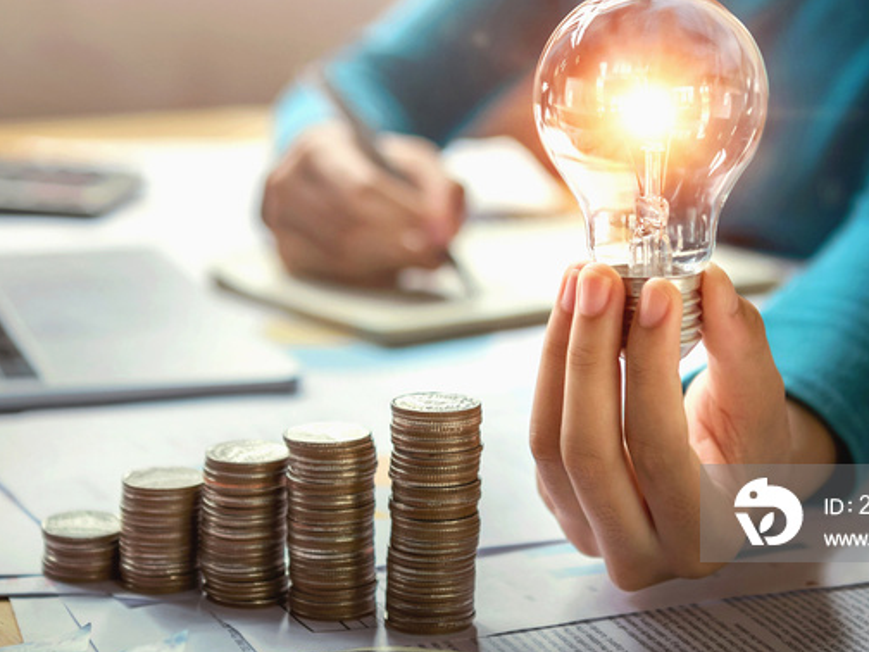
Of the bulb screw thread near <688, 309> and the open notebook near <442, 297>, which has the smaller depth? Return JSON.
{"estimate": "bulb screw thread"}
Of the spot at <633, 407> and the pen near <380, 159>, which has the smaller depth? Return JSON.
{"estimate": "spot at <633, 407>"}
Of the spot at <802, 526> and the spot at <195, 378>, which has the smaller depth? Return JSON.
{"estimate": "spot at <802, 526>"}
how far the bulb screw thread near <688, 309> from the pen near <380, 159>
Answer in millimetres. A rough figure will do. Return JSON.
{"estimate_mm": 398}
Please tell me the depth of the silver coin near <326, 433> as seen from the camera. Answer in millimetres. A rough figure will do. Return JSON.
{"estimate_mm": 639}
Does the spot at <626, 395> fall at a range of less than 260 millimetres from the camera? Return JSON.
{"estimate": false}
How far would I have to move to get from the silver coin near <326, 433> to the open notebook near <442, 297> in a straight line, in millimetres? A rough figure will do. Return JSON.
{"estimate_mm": 294}
